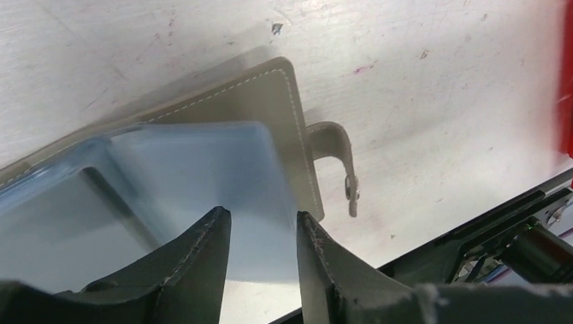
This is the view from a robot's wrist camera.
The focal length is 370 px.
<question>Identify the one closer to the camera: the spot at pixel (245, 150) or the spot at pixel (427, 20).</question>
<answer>The spot at pixel (245, 150)</answer>
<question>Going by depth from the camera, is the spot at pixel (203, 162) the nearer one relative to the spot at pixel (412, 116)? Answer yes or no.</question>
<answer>Yes</answer>
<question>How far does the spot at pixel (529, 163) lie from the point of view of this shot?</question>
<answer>About 36.6 cm</answer>
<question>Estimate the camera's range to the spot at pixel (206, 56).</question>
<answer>About 14.1 cm</answer>
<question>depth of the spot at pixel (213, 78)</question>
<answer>About 14.7 cm</answer>
